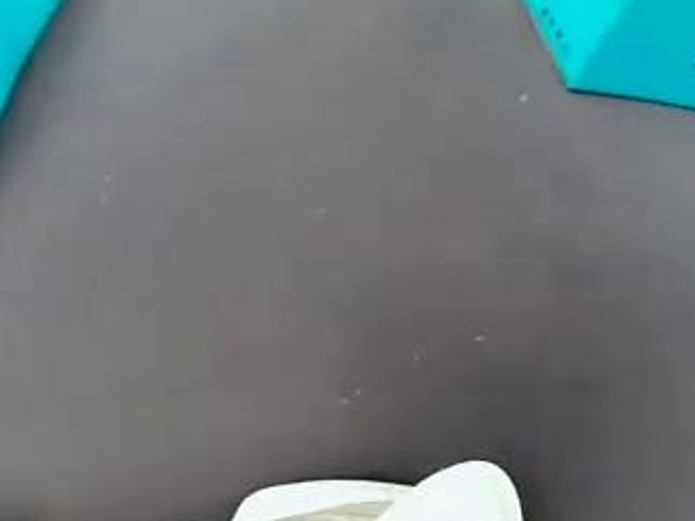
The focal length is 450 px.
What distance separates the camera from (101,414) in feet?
0.604

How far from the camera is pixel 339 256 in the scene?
206 mm

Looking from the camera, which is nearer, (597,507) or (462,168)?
(597,507)

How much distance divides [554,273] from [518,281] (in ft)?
0.065

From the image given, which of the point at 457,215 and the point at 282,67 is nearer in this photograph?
the point at 457,215

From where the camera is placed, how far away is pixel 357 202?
21.6 cm

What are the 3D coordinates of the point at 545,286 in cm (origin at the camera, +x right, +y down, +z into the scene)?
(9.1, 1.0, 19.6)

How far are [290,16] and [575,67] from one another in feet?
0.609

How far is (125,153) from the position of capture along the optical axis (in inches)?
9.45

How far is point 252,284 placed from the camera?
203mm

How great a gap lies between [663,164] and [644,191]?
3.3 cm

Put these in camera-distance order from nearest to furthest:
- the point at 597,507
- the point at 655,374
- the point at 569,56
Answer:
the point at 597,507 → the point at 655,374 → the point at 569,56

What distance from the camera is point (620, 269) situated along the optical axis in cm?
19.9

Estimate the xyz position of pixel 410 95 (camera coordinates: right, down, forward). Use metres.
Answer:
(0.030, -0.094, 0.243)

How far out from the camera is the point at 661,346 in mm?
181

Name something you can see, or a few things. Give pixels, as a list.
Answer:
- white tongue (479, 513)

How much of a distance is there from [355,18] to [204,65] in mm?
98

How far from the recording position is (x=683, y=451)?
15.9 centimetres
